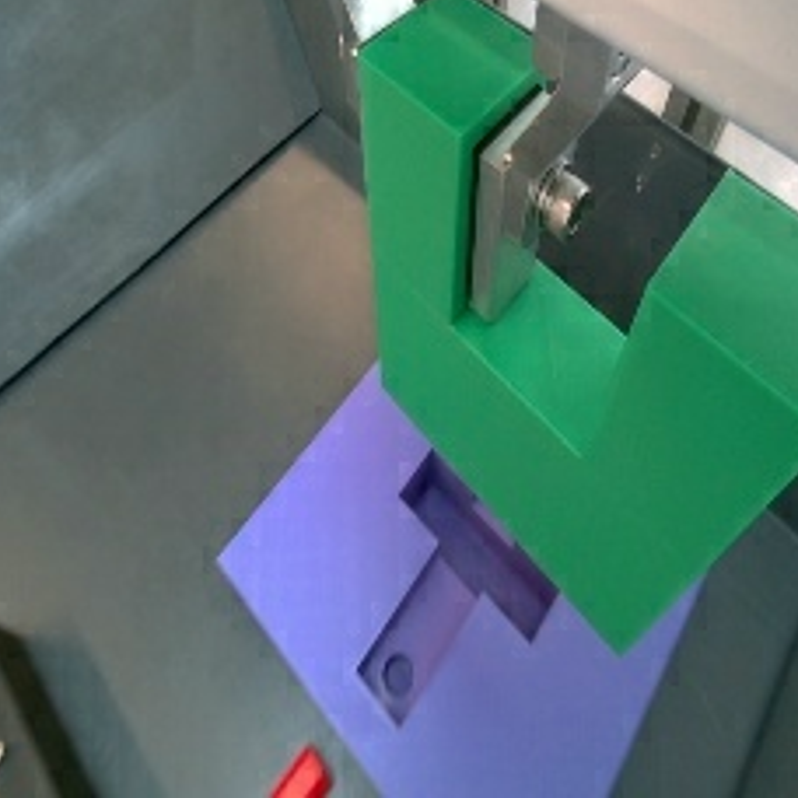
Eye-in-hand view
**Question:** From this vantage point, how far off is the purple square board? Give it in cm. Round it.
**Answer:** From where the picture was taken, the purple square board is about 31 cm away.

